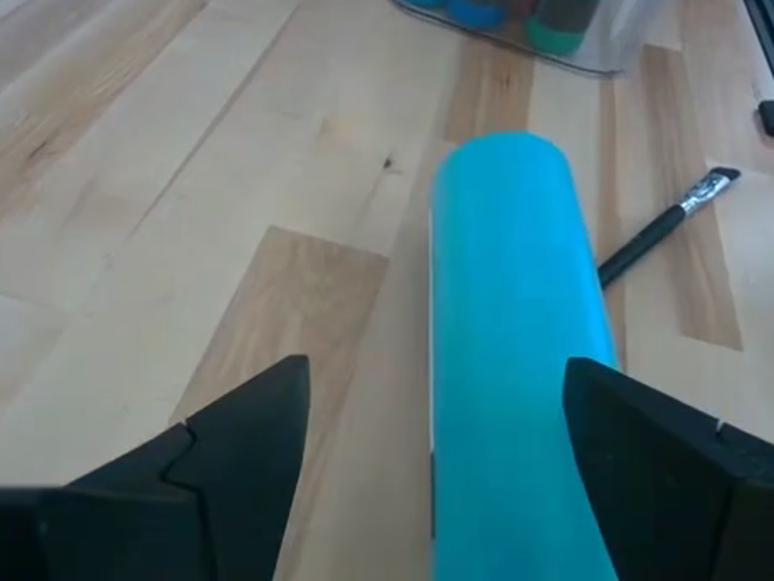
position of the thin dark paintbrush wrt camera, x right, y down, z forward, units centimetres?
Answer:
(11.5, -2.2, 22.4)
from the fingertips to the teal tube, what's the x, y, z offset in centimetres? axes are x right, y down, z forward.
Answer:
(2.0, -0.7, 2.3)
